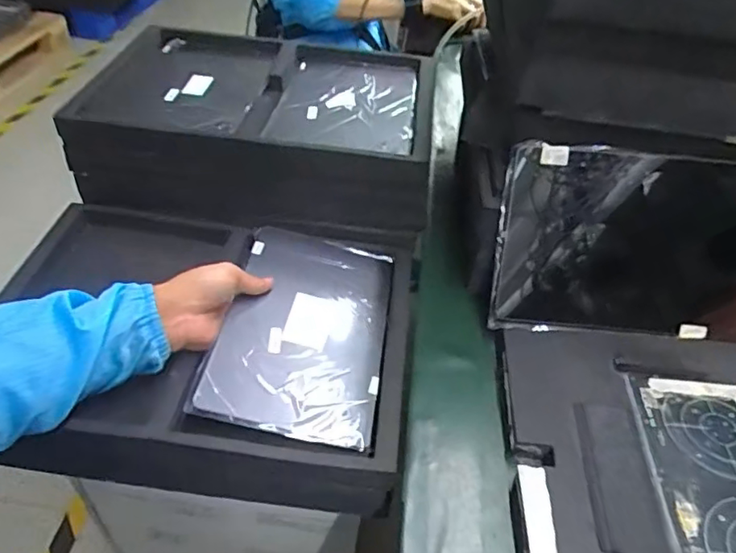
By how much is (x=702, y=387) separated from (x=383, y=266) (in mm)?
335

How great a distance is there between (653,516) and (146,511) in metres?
0.65

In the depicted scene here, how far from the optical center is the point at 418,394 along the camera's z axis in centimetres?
52.1

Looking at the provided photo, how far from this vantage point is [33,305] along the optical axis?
0.45 metres

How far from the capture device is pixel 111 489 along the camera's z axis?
74.3 centimetres

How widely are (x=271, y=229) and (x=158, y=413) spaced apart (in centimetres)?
24.4

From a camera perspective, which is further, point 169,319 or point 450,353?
point 450,353

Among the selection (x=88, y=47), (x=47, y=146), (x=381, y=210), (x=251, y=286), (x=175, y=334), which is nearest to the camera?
(x=175, y=334)

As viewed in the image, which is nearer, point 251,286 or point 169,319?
point 169,319

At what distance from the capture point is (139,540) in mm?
859

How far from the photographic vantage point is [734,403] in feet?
1.65

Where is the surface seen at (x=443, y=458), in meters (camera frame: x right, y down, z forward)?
(0.063, 0.152, 0.476)

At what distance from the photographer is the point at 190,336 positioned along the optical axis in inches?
20.22

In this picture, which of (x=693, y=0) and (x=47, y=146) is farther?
(x=47, y=146)

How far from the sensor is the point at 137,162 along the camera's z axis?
60.4 centimetres

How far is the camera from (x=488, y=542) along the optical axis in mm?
434

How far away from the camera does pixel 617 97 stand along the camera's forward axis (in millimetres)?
498

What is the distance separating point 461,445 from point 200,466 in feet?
0.74

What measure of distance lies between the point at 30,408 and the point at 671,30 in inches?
22.64

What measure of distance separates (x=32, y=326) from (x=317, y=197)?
30.8cm

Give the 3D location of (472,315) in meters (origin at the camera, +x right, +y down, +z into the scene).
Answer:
(0.105, 0.040, 0.574)

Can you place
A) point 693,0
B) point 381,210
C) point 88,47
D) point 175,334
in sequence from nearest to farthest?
point 693,0, point 175,334, point 381,210, point 88,47

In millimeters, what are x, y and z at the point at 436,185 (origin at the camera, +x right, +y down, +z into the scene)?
(92, -123, 770)
